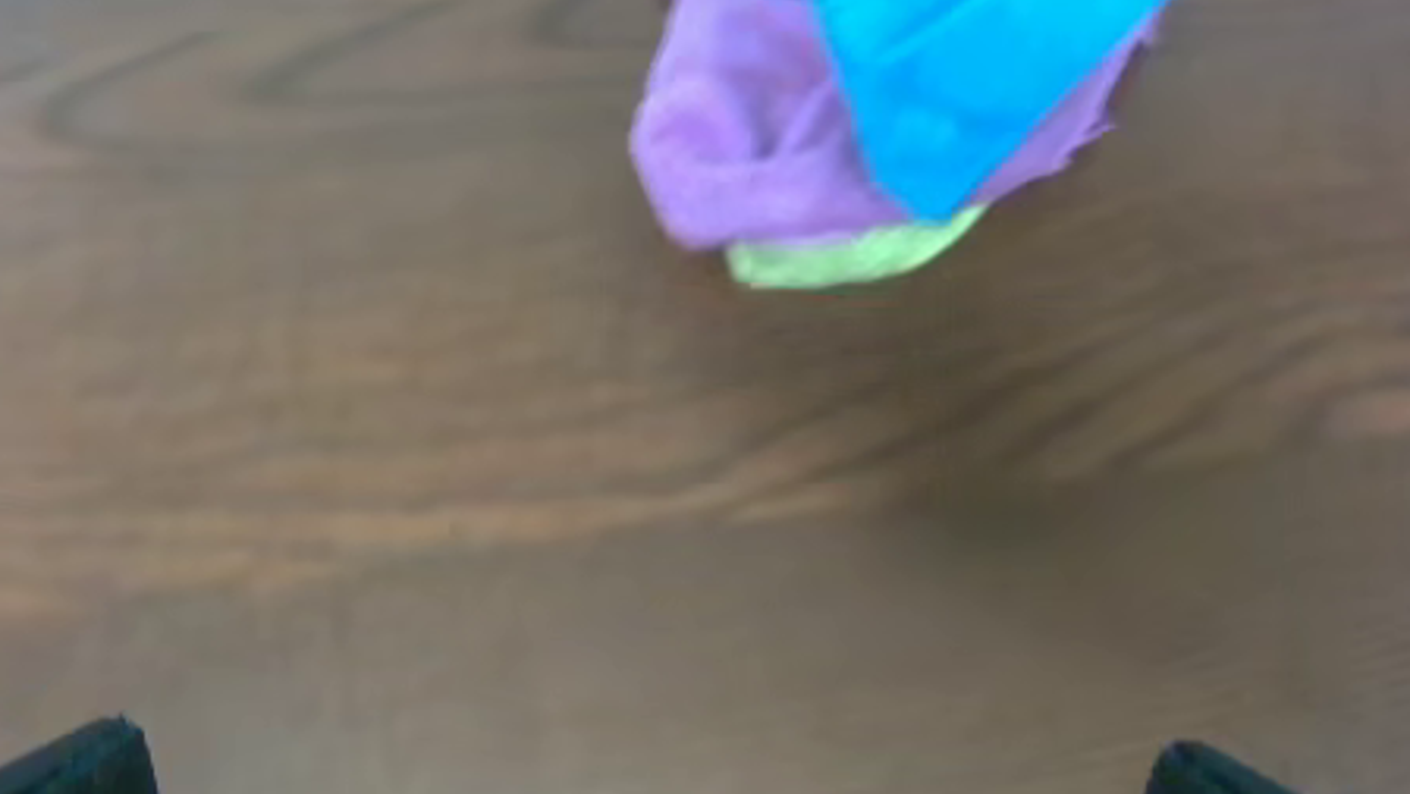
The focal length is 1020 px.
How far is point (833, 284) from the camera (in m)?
0.409
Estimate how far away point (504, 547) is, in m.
0.382
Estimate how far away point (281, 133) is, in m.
0.469
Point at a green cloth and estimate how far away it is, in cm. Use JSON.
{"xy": [890, 252], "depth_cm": 40.4}
